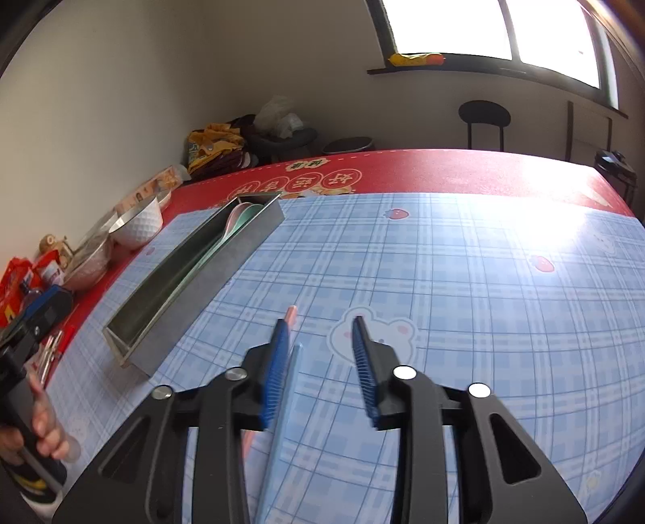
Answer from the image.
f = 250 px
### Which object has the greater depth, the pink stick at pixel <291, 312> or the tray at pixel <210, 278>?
The farther one is the tray.

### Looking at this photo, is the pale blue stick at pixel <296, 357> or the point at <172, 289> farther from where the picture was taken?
The point at <172, 289>, it's more distant.

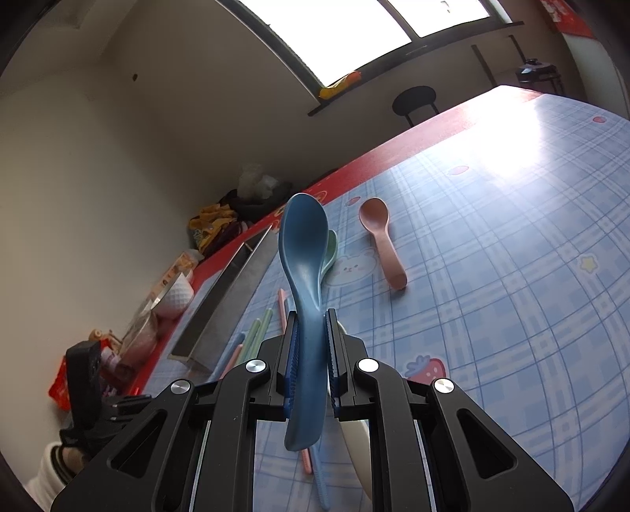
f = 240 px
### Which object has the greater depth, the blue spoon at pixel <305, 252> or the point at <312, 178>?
The farther one is the point at <312, 178>.

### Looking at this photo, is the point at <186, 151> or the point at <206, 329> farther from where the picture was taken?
The point at <186, 151>, it's more distant.

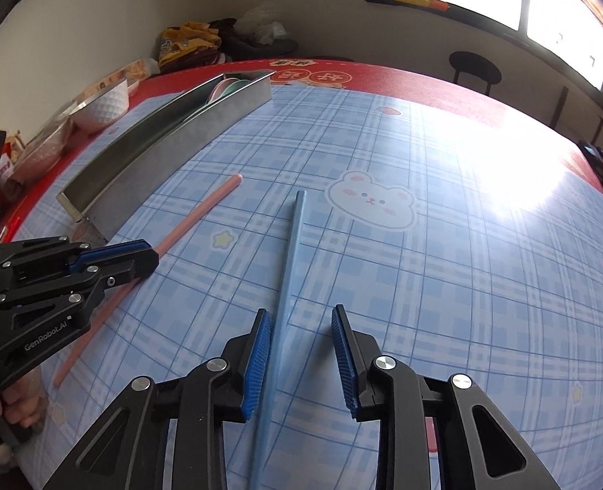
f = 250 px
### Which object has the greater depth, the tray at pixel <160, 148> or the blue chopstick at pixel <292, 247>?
The farther one is the tray.

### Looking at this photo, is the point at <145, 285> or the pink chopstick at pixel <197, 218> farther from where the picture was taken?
The pink chopstick at pixel <197, 218>, it's more distant.

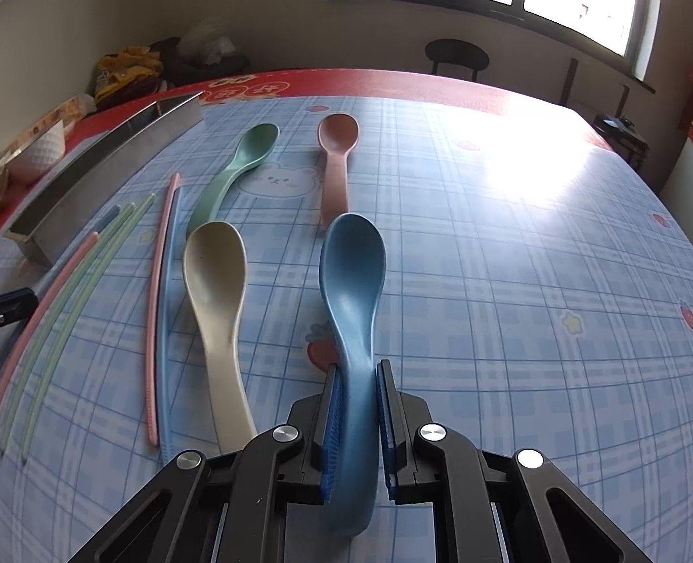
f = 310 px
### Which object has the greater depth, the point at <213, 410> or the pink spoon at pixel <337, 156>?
The farther one is the pink spoon at pixel <337, 156>.

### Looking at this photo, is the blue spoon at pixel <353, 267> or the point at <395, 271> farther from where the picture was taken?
The point at <395, 271>, it's more distant.

